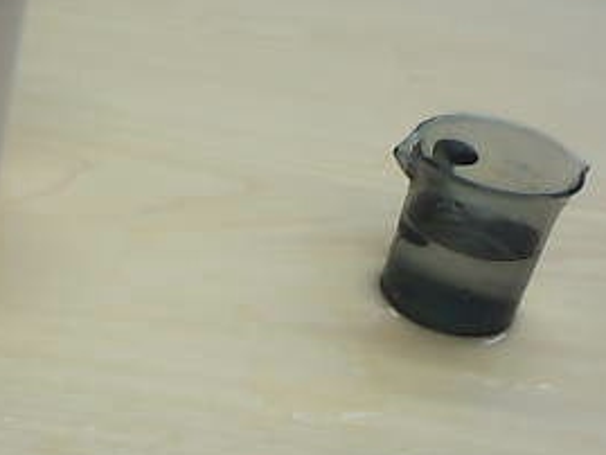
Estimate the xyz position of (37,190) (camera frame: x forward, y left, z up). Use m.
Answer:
(0.399, 0.105, 0.015)

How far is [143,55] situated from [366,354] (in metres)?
0.244

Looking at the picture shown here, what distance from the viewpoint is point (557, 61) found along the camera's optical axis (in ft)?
2.067

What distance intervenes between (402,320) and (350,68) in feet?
0.741

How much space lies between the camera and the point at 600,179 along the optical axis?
0.506m

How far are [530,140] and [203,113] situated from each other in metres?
0.156

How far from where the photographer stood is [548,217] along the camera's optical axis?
0.360m

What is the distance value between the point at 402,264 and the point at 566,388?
0.070m

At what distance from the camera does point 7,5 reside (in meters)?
0.338

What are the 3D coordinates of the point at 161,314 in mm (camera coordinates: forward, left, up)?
(348, 49, -30)

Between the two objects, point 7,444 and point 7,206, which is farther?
point 7,206

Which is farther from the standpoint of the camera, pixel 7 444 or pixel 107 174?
pixel 107 174

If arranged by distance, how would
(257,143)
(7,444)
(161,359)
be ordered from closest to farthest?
(7,444) → (161,359) → (257,143)

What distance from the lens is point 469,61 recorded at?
1.983 ft

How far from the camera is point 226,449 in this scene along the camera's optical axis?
0.980ft

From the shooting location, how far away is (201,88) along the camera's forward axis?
20.09 inches

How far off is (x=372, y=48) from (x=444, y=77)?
0.150 ft

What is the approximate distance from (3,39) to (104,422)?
13.8cm

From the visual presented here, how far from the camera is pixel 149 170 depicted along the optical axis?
1.415ft

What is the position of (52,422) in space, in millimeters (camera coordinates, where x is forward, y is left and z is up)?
(293, 74, -57)

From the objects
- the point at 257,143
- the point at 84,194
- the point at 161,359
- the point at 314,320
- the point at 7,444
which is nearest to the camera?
the point at 7,444

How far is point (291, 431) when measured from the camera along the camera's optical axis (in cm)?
31.2

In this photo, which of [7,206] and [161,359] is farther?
[7,206]
